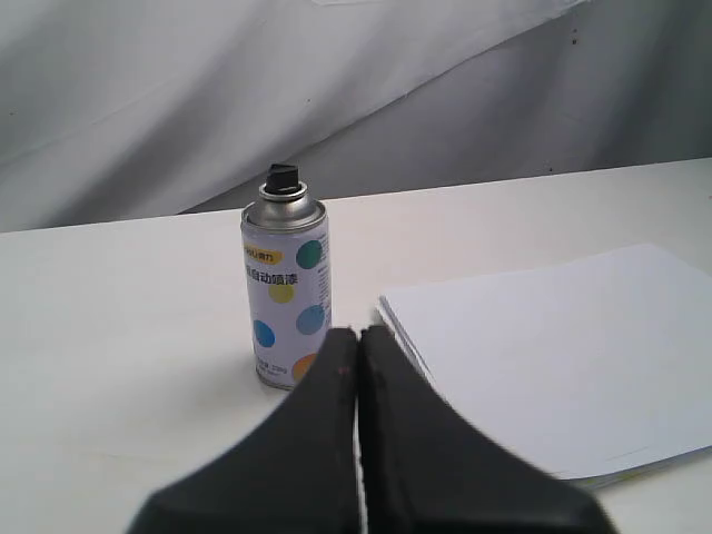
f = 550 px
- If the robot's rightward approach in the camera view was meant to end in line with the black nozzle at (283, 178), which error did it make, stopped short or overshot?
A: overshot
B: stopped short
- A
- Hit the paper at (576, 362) from its right side, as seen in the image: would it move toward the picture's middle?
A: yes
B: no
- A
- In the camera's view, would moving the gripper a little to the left bring it sideways nearer to the black nozzle?
A: yes
B: no
- A
